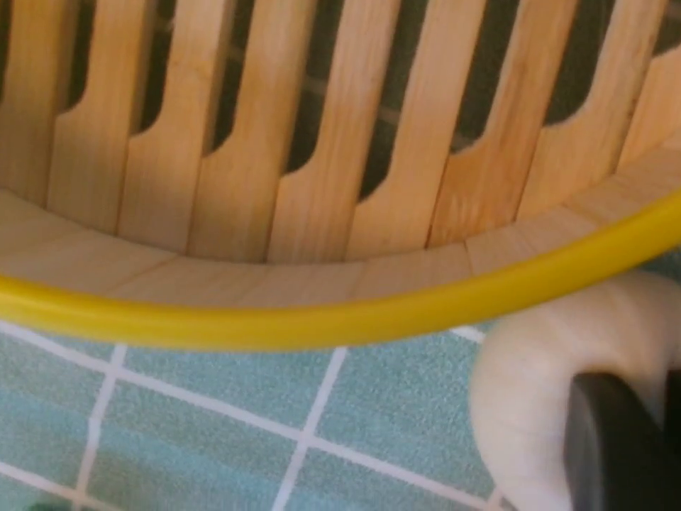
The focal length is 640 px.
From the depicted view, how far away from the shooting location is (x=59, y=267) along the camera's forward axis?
0.097 meters

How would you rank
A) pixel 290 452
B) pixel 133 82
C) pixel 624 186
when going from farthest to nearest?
pixel 290 452 → pixel 133 82 → pixel 624 186

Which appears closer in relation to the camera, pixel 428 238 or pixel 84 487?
pixel 428 238

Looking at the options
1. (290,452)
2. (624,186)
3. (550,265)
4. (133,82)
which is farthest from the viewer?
(290,452)

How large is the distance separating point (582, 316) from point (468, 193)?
0.095ft

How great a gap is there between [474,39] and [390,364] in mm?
75

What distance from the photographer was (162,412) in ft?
0.523

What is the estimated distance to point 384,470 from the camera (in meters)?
0.155

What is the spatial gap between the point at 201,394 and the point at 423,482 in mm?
58

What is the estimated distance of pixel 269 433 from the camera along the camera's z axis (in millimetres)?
157

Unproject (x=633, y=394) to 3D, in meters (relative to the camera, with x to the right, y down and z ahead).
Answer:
(0.043, 0.021, 0.093)

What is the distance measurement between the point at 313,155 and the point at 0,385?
0.104 meters

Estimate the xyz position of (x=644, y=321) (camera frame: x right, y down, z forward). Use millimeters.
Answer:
(51, 11, 106)

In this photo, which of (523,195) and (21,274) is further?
(523,195)

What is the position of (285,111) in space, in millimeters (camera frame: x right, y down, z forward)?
(-10, -25, 115)

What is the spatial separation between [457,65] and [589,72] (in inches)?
0.95

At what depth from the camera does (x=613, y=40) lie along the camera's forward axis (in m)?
0.104

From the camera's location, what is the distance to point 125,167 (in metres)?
0.120

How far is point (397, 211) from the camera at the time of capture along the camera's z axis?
115 mm

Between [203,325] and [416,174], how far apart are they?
4.9 cm

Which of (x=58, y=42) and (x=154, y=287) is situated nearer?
(x=154, y=287)

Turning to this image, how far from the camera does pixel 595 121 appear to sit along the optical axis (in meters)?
0.107

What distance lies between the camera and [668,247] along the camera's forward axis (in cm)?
7.4
